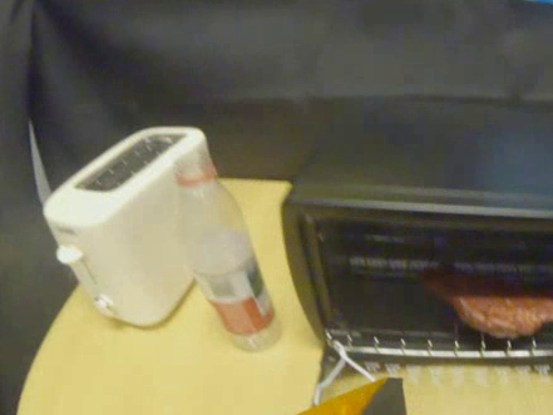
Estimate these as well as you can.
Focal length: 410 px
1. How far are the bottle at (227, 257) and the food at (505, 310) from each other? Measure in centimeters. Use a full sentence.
The vector from the bottle at (227, 257) to the food at (505, 310) has a length of 25.2 centimeters.
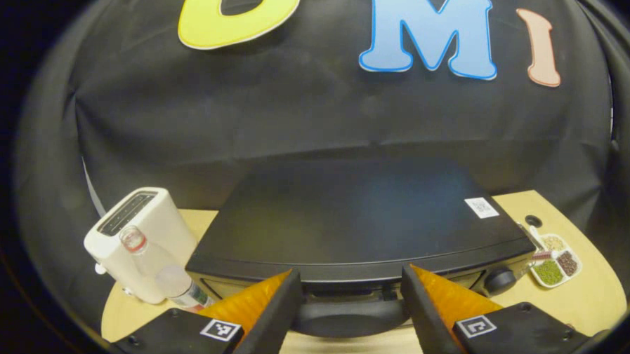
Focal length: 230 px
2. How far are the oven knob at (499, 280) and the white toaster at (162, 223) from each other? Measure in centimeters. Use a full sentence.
The vector from the oven knob at (499, 280) to the white toaster at (162, 223) has a length of 52.9 centimeters.
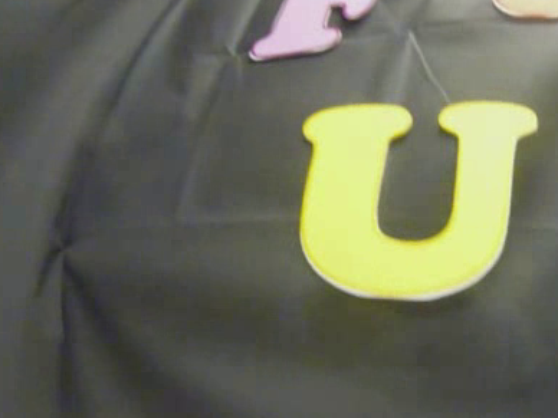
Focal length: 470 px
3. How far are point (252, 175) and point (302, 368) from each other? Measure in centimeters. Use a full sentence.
The vector from point (252, 175) to point (302, 368) has a length of 36.4 centimeters.
